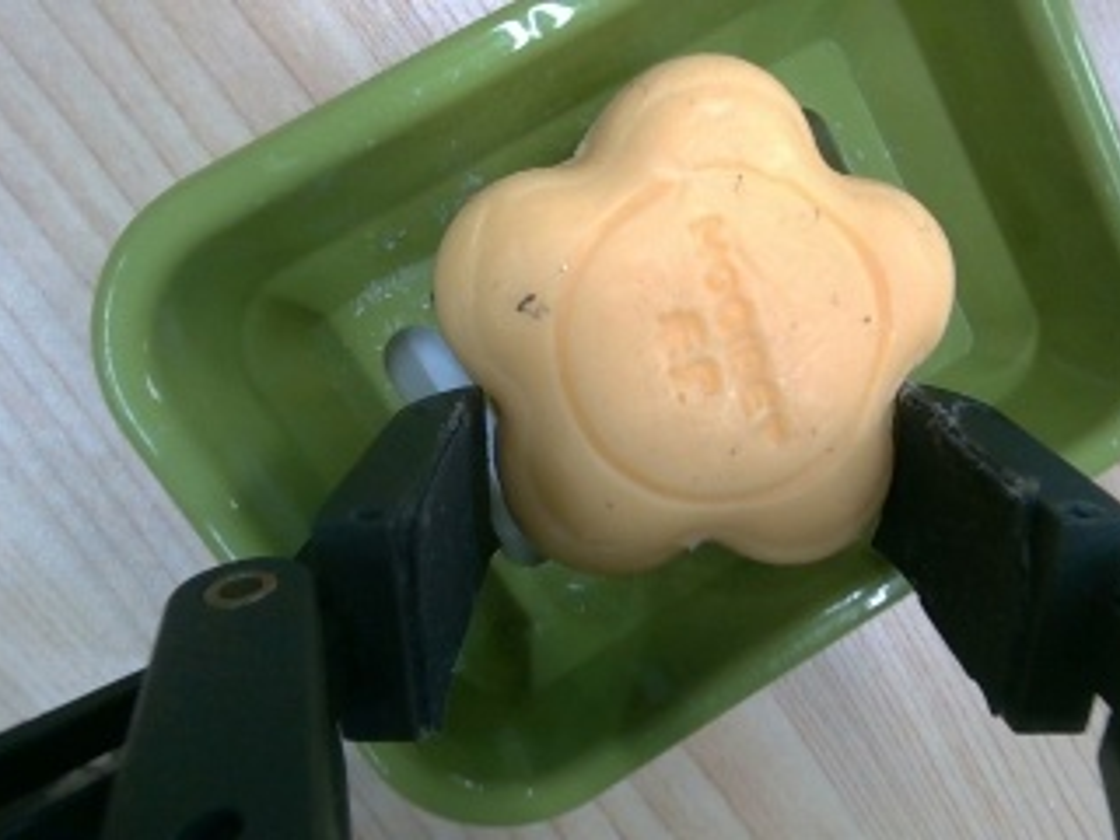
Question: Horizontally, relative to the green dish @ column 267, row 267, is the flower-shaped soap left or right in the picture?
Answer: right

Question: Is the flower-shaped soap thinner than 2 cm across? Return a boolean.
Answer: False

